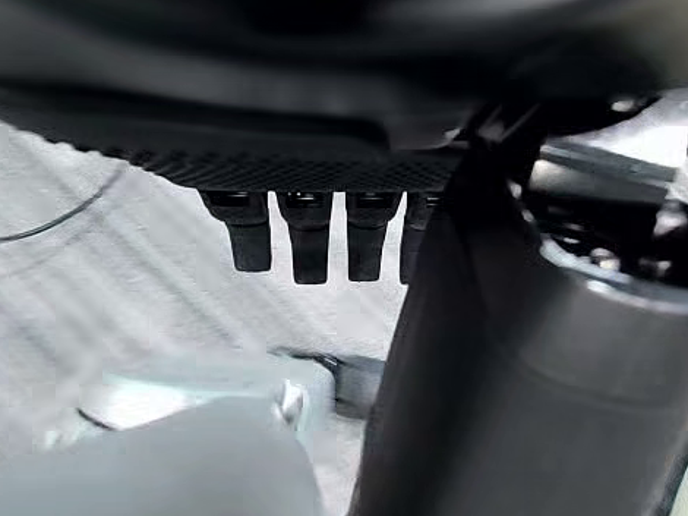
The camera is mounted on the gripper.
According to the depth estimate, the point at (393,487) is 70 mm from the camera.
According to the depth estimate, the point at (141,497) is 165 mm from the camera.
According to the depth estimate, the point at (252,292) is 639 mm from the camera.
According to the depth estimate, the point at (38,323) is 614 mm from the camera.
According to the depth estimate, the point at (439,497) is 63 mm from the camera.
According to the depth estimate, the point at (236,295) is 638 mm from the camera.
